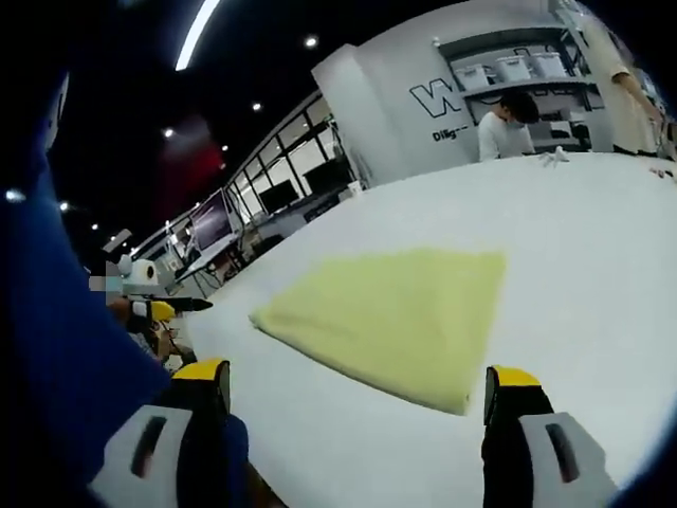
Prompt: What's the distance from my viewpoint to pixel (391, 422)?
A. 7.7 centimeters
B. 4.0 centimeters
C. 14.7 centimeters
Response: C

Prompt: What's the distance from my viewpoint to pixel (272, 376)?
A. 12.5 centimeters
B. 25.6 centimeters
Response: B

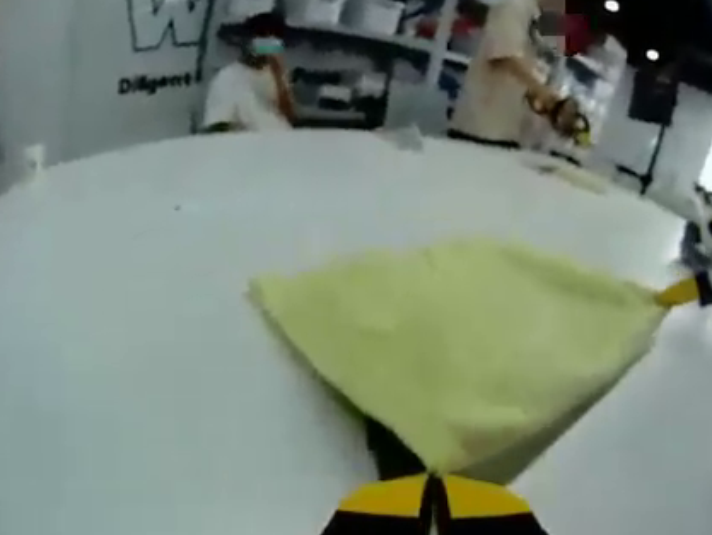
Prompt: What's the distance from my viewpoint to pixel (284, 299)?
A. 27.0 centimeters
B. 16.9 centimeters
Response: A

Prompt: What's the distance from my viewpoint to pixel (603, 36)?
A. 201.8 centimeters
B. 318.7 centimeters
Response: B

